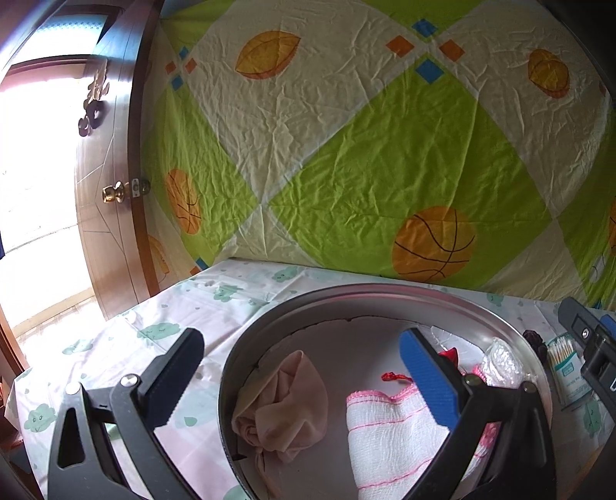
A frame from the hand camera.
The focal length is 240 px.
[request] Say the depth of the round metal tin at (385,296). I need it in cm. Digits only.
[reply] 27.1
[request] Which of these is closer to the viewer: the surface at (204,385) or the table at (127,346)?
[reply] surface at (204,385)
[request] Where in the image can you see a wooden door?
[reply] (112,192)
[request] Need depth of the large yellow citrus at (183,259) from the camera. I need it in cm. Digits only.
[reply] no large yellow citrus in this image
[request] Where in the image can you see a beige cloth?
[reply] (285,400)
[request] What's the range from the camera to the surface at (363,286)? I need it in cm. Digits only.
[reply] 27.7
